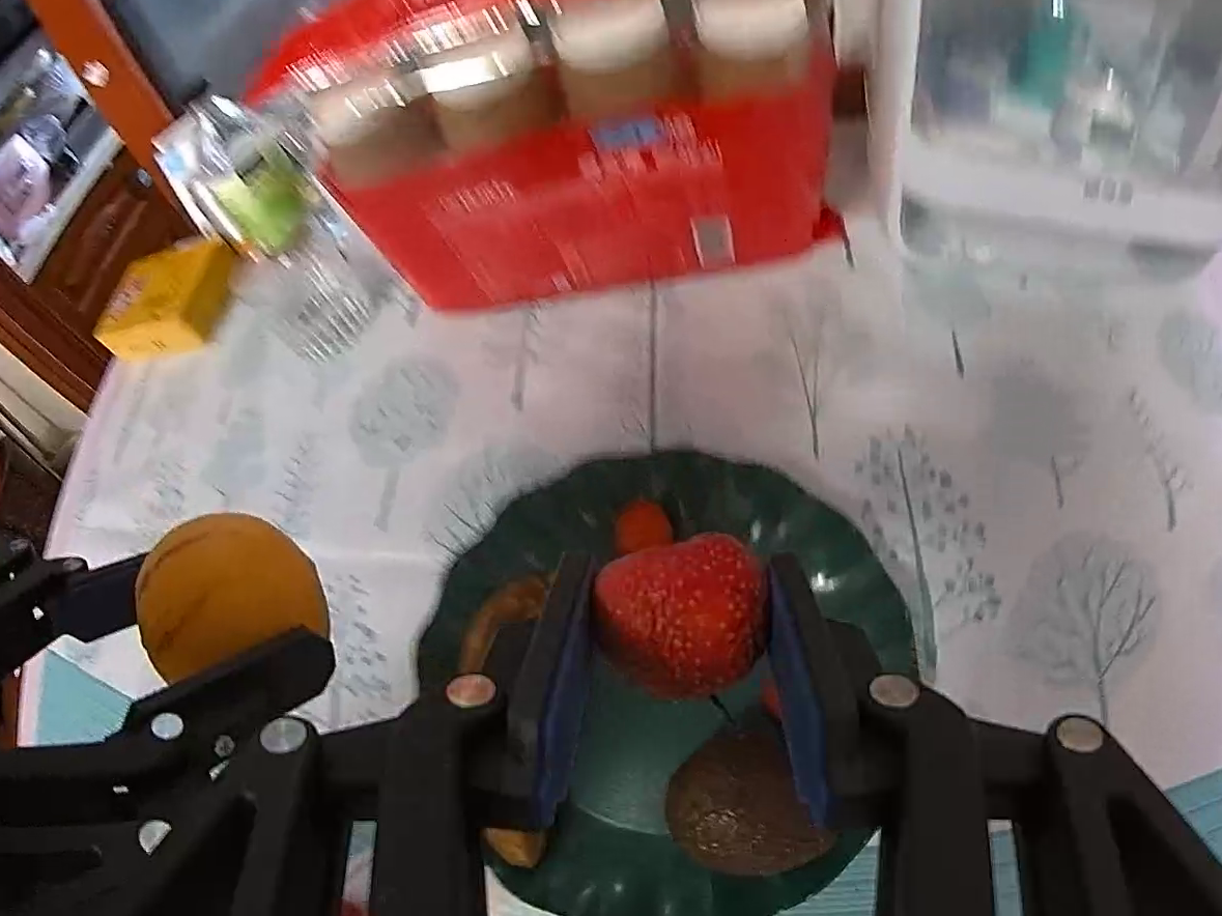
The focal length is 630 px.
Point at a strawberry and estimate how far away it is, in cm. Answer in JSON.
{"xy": [683, 610], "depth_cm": 10.5}
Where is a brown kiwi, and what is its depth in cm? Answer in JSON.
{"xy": [740, 802], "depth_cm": 20.4}
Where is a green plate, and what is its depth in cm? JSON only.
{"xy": [875, 584], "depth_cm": 27.1}
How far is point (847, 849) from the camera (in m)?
0.21
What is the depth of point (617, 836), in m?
0.24
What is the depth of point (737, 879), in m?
0.22
